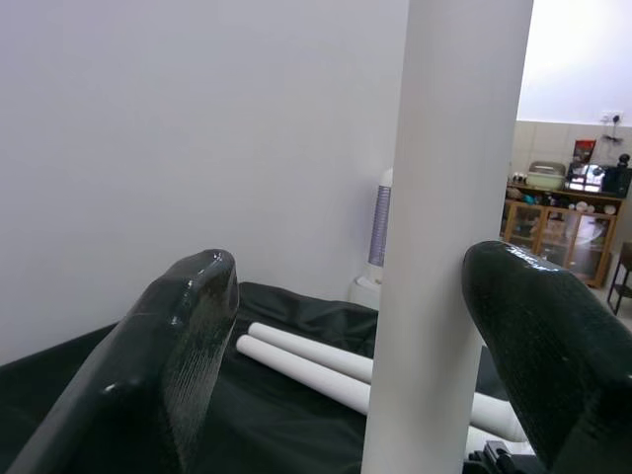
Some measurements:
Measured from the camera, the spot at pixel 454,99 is 0.094 metres away.
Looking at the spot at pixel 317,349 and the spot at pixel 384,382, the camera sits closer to the spot at pixel 384,382.
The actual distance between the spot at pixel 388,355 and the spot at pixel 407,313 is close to 0.013 metres.
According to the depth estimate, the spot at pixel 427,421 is 0.103 metres from the camera.
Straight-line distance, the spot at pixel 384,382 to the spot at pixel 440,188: 0.053 metres.
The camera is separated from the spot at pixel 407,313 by 0.101 metres.
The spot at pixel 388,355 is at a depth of 0.105 metres.
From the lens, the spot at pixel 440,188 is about 0.097 metres away.
